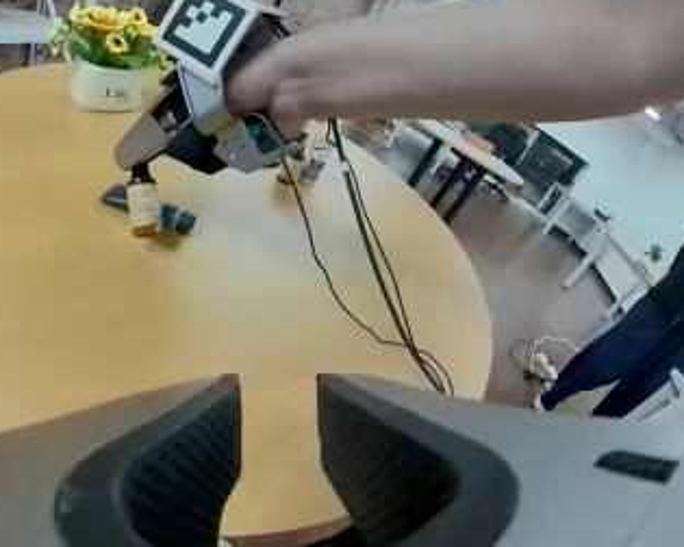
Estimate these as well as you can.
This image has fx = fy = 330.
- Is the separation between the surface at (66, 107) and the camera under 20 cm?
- no
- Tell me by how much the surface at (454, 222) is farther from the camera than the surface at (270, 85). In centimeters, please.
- 320.5 cm
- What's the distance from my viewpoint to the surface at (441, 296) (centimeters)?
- 52.8 cm
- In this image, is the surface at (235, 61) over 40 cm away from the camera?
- no
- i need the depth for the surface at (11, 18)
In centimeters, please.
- 78.5 cm
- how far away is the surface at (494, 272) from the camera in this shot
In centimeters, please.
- 299.5 cm
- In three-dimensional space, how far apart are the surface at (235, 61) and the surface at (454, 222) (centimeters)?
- 347.9 cm
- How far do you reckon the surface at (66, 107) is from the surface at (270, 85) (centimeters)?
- 43.2 cm
